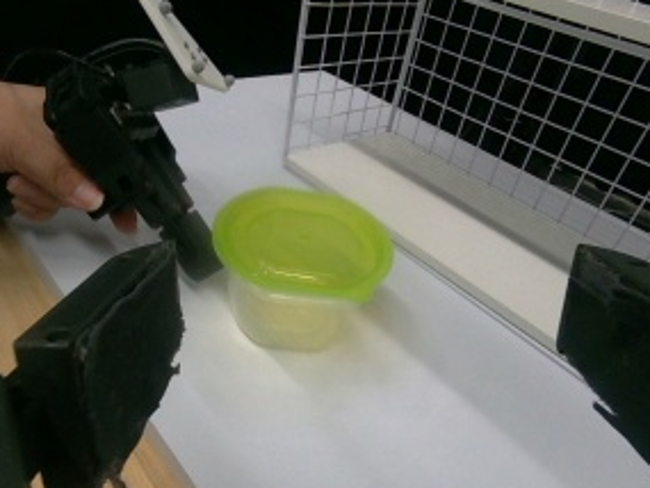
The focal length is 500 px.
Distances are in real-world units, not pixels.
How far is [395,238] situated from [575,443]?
191 millimetres

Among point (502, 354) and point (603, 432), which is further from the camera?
point (502, 354)

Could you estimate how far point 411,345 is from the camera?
317 millimetres

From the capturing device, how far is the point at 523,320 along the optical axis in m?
0.339

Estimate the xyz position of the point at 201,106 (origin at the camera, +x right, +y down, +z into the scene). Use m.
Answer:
(-0.142, -0.159, 0.569)

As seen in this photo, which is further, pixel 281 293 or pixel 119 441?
pixel 281 293

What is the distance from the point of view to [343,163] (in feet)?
1.576

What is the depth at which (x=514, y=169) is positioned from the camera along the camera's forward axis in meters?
0.576

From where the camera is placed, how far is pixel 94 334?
2.52 inches

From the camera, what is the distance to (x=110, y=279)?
7.8cm

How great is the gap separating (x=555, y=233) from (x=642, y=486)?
0.756 feet

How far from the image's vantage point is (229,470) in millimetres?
229

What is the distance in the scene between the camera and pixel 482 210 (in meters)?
0.452

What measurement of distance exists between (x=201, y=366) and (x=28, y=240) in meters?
0.163

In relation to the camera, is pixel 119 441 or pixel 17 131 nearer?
pixel 119 441

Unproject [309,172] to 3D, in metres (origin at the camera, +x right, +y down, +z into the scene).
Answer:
(-0.015, -0.066, 0.457)

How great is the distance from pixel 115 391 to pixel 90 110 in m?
0.224

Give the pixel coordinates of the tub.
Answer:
[302,258]
